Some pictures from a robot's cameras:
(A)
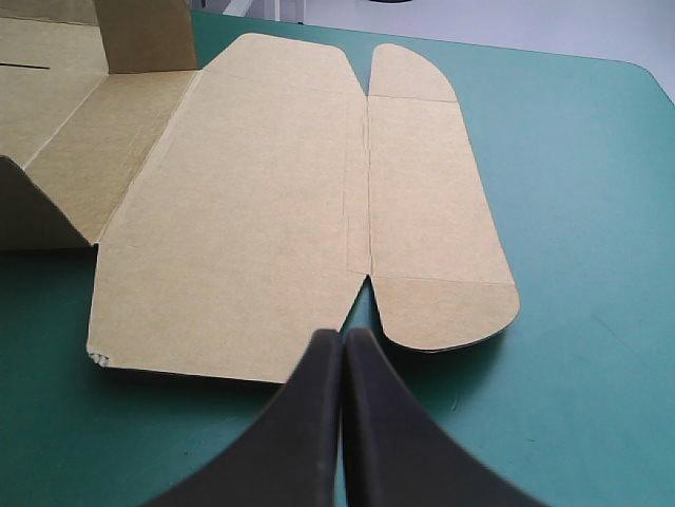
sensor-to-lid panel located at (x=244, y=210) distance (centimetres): 39.0
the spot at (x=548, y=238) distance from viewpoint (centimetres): 40.7
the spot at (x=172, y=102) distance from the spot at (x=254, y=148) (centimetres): 10.7
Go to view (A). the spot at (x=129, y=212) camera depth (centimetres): 37.7
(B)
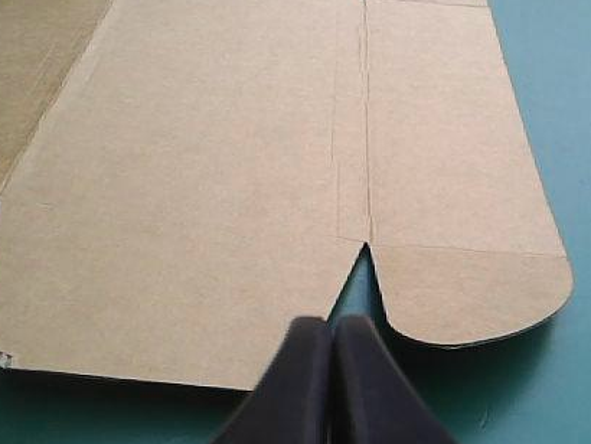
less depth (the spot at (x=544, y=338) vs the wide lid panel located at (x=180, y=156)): spot at (x=544, y=338)
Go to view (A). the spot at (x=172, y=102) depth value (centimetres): 49.8
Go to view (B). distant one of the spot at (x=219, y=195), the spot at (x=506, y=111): spot at (x=506, y=111)
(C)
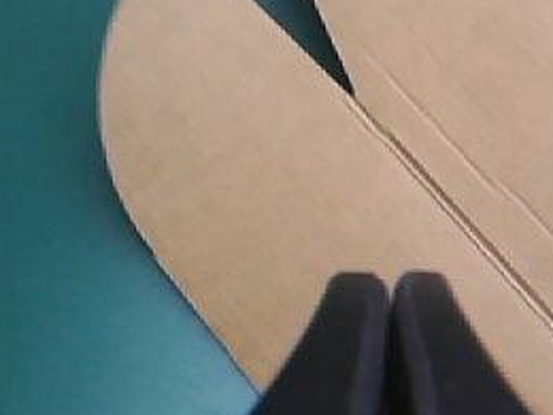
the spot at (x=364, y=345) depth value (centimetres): 10.1
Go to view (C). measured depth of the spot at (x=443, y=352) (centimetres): 10.0
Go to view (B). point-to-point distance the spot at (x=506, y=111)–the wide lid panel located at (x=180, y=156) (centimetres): 20.9
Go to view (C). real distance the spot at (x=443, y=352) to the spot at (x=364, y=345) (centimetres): 0.7
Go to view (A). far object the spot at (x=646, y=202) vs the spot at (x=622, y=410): spot at (x=646, y=202)
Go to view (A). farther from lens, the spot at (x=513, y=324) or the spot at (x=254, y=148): spot at (x=254, y=148)
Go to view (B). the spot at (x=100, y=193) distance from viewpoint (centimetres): 37.8
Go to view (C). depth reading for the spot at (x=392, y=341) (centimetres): 10.2
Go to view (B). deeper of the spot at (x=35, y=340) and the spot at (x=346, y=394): spot at (x=35, y=340)
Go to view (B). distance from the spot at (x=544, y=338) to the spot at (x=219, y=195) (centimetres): 17.9
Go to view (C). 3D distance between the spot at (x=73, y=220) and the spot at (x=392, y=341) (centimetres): 29.2
